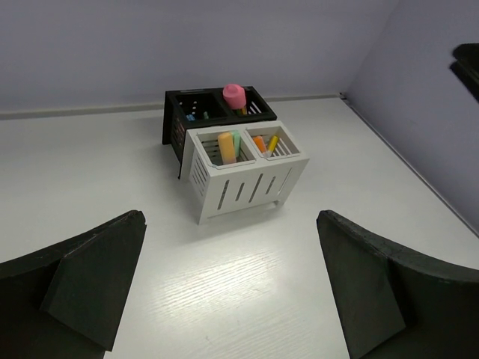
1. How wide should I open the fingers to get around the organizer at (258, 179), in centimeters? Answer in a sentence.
The width across the organizer at (258, 179) works out to 14.8 cm.
